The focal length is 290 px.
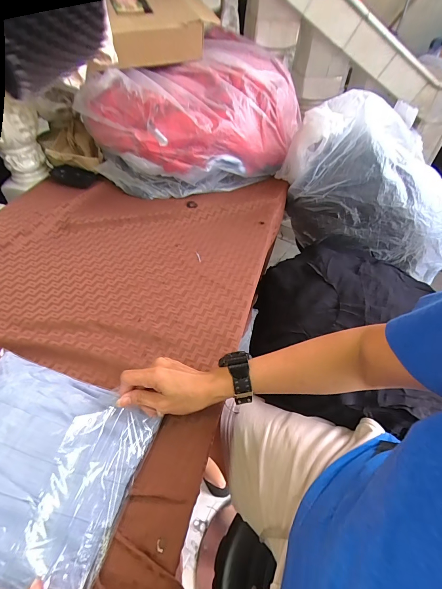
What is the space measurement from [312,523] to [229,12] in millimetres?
2513

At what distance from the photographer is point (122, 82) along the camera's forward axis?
2.011 feet

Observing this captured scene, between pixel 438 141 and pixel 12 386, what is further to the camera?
pixel 438 141

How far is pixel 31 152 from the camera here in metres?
0.761

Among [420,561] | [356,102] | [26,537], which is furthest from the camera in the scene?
[356,102]

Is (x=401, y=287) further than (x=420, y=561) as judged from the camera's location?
Yes

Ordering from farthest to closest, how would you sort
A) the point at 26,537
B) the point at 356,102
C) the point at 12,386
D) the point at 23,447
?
the point at 356,102 > the point at 12,386 > the point at 23,447 > the point at 26,537

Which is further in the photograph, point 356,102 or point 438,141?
point 438,141

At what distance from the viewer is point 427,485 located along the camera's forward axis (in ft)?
0.695

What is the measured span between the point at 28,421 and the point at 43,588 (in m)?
0.169

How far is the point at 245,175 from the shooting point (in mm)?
767

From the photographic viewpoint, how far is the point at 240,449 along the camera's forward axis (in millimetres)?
483

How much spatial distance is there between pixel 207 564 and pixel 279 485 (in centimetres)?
64.5

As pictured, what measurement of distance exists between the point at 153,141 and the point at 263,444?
61.9 cm

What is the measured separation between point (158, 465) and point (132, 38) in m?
0.862

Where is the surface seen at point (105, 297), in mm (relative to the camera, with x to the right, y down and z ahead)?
(-220, 5, 557)

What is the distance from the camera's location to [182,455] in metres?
0.386

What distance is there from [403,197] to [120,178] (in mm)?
680

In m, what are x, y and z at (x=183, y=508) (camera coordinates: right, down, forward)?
(-0.045, 0.257, 0.350)

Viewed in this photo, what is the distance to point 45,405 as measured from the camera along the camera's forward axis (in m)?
0.388

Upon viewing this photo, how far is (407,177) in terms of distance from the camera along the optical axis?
2.204ft

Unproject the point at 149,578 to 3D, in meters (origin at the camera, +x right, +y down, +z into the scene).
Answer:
(-0.075, 0.298, 0.306)

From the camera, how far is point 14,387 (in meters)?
0.401
